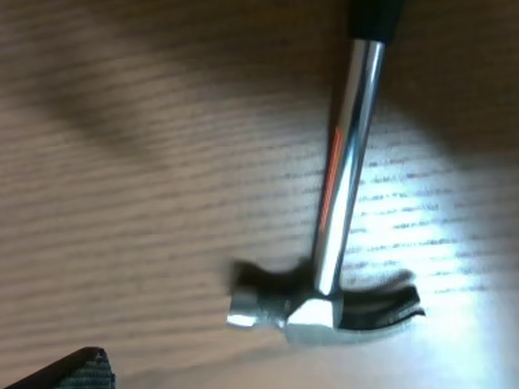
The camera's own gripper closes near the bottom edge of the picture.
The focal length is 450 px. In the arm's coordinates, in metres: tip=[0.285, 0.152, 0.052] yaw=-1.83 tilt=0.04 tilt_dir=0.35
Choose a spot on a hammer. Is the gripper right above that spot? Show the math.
Hammer: pixel (296, 300)
Going straight down, the gripper lands at: (326, 250)
Gap right in the image ~ -0.010 m
Gap up in the image ~ -0.020 m
Image right, in the arm's axes = (cos(yaw), sin(yaw)) = (cos(-1.83), sin(-1.83)) = (-0.256, -0.967)
Image up, in the arm's axes = (-sin(yaw), cos(yaw)) = (0.967, -0.256)
Move = gap right * image right + gap up * image up = -0.010 * (-0.256, -0.967) + (-0.020) * (0.967, -0.256) = (-0.017, 0.015) m
New position = tip + move = (0.285, 0.152) + (-0.017, 0.015) = (0.268, 0.167) m
Length of the move = sqrt((-0.017)**2 + 0.015**2) = 0.023 m
Lined up (within 0.02 m)? 0.023 >= 0.02, so no
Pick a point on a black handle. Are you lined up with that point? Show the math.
Black handle: pixel (371, 11)
Going straight down, the gripper lands at: (326, 250)
Gap right in the image ~ 0.010 m
Gap up in the image ~ 0.071 m
Image right, in the arm's axes = (cos(yaw), sin(yaw)) = (cos(-1.83), sin(-1.83)) = (-0.256, -0.967)
Image up, in the arm's axes = (-sin(yaw), cos(yaw)) = (0.967, -0.256)
Move = gap right * image right + gap up * image up = 0.010 * (-0.256, -0.967) + 0.071 * (0.967, -0.256) = (0.066, -0.028) m
New position = tip + move = (0.285, 0.152) + (0.066, -0.028) = (0.351, 0.124) m
Length of the move = sqrt(0.066**2 + (-0.028)**2) = 0.072 m
Lined up (within 0.02 m)? 0.072 >= 0.02, so no
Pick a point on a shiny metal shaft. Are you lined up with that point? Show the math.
Shiny metal shaft: pixel (366, 62)
Going straight down, the gripper lands at: (326, 250)
Gap right in the image ~ 0.009 m
Gap up in the image ~ 0.058 m
Image right, in the arm's axes = (cos(yaw), sin(yaw)) = (cos(-1.83), sin(-1.83)) = (-0.256, -0.967)
Image up, in the arm's axes = (-sin(yaw), cos(yaw)) = (0.967, -0.256)
Move = gap right * image right + gap up * image up = 0.009 * (-0.256, -0.967) + 0.058 * (0.967, -0.256) = (0.054, -0.024) m
New position = tip + move = (0.285, 0.152) + (0.054, -0.024) = (0.339, 0.128) m
Length of the move = sqrt(0.054**2 + (-0.024)**2) = 0.059 m
Lined up (within 0.02 m)? 0.059 >= 0.02, so no
